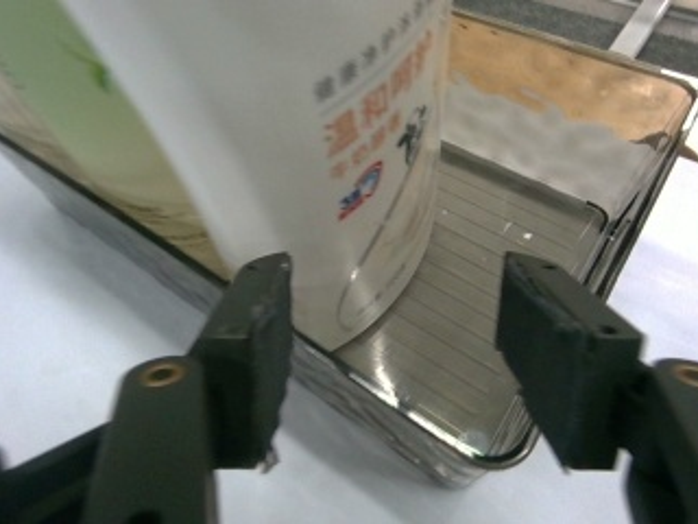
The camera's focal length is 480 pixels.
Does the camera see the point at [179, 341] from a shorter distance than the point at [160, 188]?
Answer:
No
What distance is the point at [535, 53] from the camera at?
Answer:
The distance from the camera to the point at [535, 53] comes out to 19.1cm.
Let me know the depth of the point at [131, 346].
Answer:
In camera coordinates, the point at [131, 346] has a depth of 21.5cm.
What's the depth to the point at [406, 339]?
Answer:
The distance from the camera to the point at [406, 339] comes out to 20.4cm.
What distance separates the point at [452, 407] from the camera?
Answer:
In this image, the depth of the point at [452, 407] is roughly 18.8cm.
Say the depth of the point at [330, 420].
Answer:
The point at [330, 420] has a depth from the camera of 19.0cm.
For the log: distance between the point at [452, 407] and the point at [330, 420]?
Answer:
The 3D distance between the point at [452, 407] and the point at [330, 420] comes to 4.9cm.
